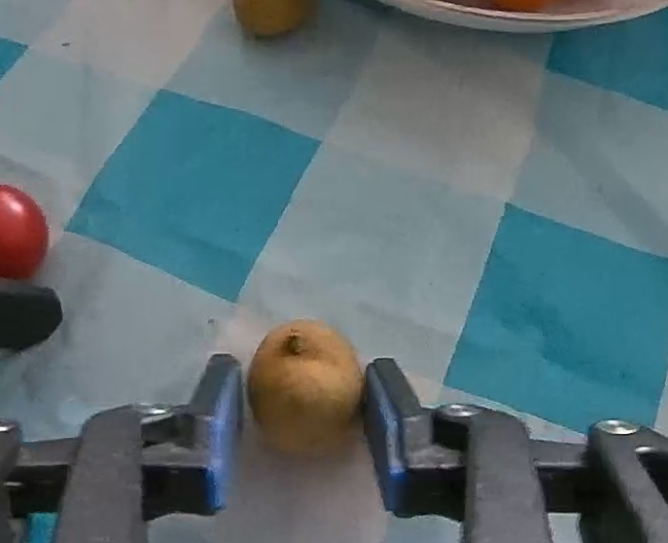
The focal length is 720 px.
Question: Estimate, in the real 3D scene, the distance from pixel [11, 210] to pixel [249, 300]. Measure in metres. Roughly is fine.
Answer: 0.07 metres

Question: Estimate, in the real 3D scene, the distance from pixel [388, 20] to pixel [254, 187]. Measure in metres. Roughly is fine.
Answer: 0.08 metres

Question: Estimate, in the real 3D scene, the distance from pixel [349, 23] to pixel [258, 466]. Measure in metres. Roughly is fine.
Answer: 0.15 metres

